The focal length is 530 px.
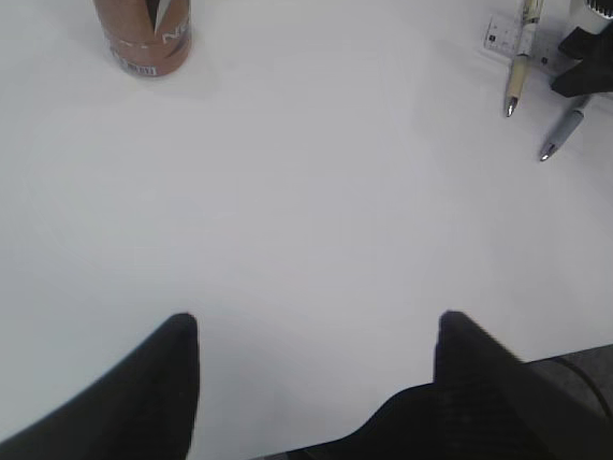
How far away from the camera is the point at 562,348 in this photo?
1.441 ft

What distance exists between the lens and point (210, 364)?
37.2 cm

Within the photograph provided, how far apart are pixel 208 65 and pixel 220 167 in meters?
0.079

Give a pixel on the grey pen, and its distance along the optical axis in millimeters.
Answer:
(560, 134), 454 millimeters

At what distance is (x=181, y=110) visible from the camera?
389 millimetres

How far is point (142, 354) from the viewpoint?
99 mm

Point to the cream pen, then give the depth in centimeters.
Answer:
(523, 52), 45.6 centimeters

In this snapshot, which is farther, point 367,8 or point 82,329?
point 367,8

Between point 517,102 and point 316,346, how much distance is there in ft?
0.877

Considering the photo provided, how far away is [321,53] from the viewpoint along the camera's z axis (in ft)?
1.378

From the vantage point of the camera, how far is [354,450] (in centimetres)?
39.5

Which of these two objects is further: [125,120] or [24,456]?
[125,120]

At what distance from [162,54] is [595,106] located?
0.376 m

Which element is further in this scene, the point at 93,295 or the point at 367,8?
the point at 367,8

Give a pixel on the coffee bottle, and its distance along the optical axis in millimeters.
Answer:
(142, 19), 306 millimeters

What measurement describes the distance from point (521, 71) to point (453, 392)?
0.414 metres

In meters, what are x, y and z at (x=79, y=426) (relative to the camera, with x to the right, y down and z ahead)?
(-0.032, 0.028, 0.077)

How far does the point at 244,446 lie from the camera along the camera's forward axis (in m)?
0.372

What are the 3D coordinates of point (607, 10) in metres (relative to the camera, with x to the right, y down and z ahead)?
(0.200, -0.146, 0.349)

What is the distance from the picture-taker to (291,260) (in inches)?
15.52
